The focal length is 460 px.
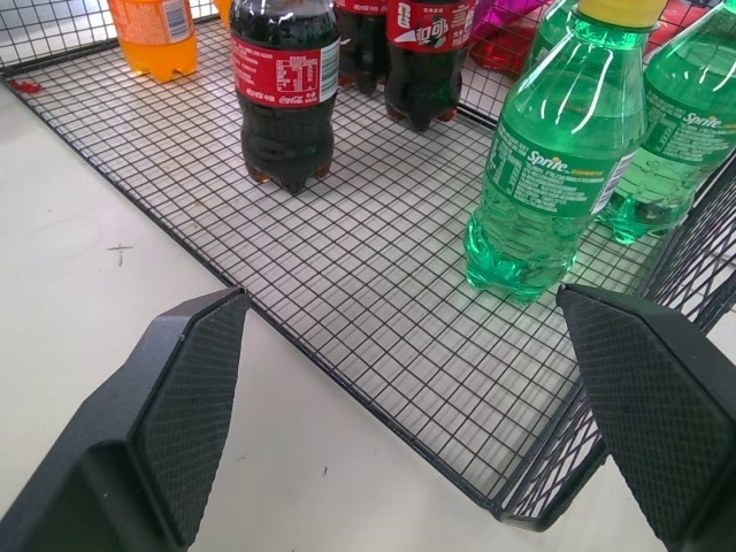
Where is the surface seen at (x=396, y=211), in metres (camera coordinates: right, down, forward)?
(0.023, -0.045, 0.320)

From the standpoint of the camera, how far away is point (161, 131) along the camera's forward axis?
35.5 cm

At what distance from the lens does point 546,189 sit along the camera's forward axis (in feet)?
0.660

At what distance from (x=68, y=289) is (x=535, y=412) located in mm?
256

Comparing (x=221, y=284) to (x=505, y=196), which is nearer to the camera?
(x=505, y=196)

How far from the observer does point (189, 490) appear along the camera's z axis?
0.069 meters

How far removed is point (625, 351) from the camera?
0.078 metres

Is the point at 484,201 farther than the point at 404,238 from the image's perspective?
No

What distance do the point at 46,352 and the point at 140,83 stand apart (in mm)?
279

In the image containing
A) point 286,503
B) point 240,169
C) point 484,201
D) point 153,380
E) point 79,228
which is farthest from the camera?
point 240,169

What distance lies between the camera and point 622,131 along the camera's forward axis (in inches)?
7.28

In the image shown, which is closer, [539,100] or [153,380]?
[153,380]

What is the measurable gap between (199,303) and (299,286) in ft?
0.596

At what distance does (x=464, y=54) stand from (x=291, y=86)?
152 mm

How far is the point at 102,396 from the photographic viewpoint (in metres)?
0.062

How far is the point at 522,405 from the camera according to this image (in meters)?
0.228

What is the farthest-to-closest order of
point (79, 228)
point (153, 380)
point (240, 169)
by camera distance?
point (240, 169)
point (79, 228)
point (153, 380)

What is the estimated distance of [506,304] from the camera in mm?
272

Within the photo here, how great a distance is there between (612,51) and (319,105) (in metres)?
0.159

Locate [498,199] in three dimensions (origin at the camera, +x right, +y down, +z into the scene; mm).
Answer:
(66, -37, 221)

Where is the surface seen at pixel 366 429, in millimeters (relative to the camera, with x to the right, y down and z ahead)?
(1, 72, 212)

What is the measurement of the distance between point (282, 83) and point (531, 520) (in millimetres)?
238

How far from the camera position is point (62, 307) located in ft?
0.783
